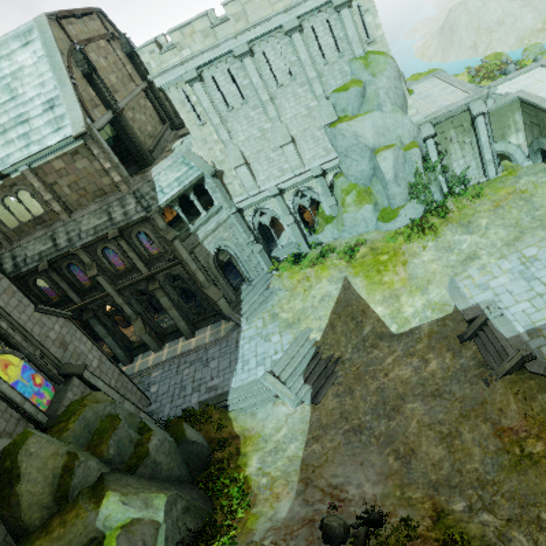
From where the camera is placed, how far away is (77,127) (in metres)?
24.9

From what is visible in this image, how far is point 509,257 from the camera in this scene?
76.6 feet

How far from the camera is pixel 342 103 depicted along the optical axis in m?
26.5

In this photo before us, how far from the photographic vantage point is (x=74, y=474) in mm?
17824

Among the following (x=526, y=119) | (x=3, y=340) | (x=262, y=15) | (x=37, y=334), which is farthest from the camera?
(x=526, y=119)

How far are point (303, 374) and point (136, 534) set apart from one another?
1110cm

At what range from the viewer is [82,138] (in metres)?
25.5

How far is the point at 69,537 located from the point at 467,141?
2935 centimetres

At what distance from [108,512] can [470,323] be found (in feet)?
58.7

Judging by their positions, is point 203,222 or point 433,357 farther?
point 203,222

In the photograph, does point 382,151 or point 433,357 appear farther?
point 382,151

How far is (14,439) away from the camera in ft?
60.0

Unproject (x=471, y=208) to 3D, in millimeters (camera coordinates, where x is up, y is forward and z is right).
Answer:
(4382, 28219, 13447)

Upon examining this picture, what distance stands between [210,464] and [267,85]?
21709mm

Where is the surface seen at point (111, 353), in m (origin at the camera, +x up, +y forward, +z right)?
(-5.71, 33.12, -11.44)

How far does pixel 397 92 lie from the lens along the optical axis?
1028 inches

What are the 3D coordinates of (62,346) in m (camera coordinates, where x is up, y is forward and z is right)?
(-3.73, 23.92, -10.72)

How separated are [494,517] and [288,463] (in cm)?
905

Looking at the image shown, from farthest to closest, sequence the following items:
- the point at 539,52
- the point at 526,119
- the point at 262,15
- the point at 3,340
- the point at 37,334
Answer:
the point at 539,52 → the point at 526,119 → the point at 262,15 → the point at 37,334 → the point at 3,340

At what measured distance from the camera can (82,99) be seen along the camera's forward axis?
2602 centimetres

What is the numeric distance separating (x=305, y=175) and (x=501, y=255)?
13356 mm

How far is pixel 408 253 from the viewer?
26298 millimetres

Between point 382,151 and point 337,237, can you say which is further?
point 337,237
